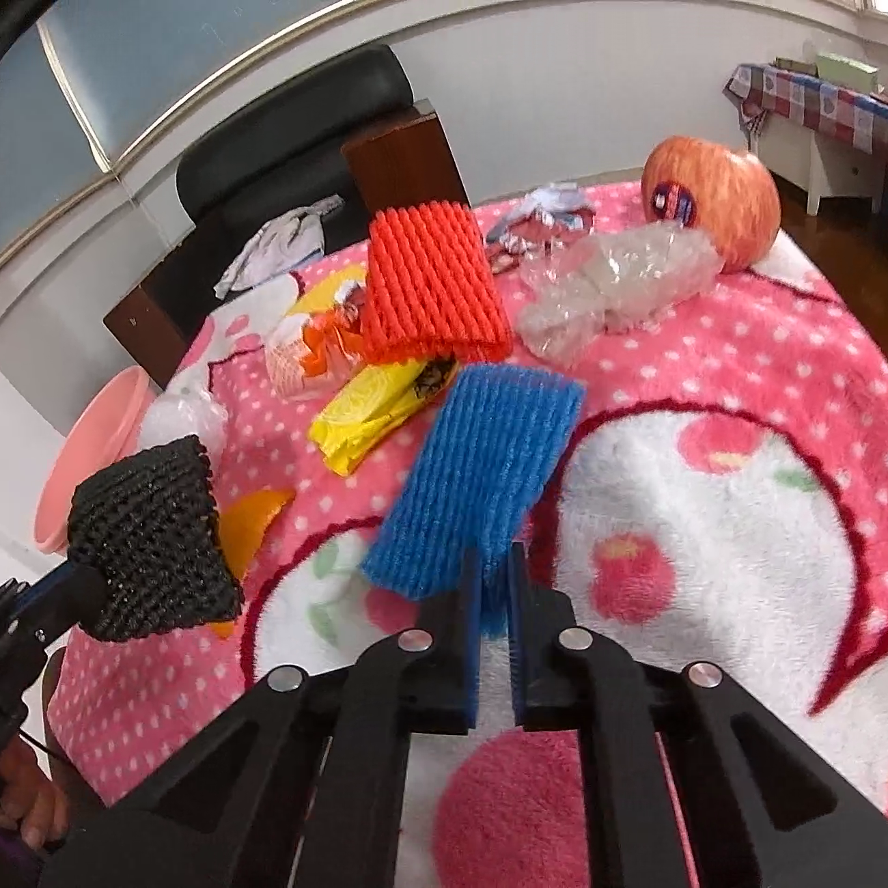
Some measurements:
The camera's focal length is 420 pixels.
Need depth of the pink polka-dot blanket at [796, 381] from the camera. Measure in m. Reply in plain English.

The pink polka-dot blanket at [796, 381] sits 0.144 m from the camera.

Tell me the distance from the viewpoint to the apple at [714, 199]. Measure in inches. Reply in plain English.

The estimated depth of the apple at [714, 199] from the camera is 6.2 in.

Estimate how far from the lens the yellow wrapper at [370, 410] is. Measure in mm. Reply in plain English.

The camera sees the yellow wrapper at [370, 410] at a depth of 178 mm.

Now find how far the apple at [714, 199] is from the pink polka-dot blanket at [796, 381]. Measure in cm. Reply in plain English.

distance from the pink polka-dot blanket at [796, 381] to the apple at [714, 199] is roughly 9.6 cm

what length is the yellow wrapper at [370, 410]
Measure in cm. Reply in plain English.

Judging from the image, the yellow wrapper at [370, 410] is about 6.4 cm long.

